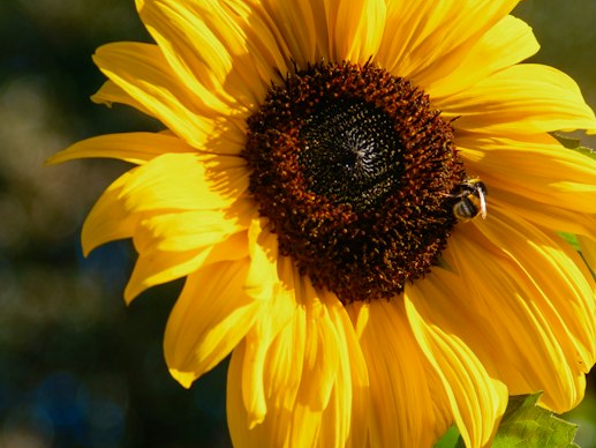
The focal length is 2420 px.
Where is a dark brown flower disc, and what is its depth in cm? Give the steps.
Location: (354, 177)
Opposite edges: (308, 66), (402, 288)
Apparent span = √((402 - 308)² + (288 - 66)²) = 241 px
Real span ≈ 6.4 cm
Distance from the camera = focal length × real span / apparent span = 2420 × 6.4 / 241 = 64.3 cm
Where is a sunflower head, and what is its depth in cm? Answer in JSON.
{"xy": [360, 204], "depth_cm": 63.0}
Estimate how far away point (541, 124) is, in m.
0.621
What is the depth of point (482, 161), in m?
0.635
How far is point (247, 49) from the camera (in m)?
0.624
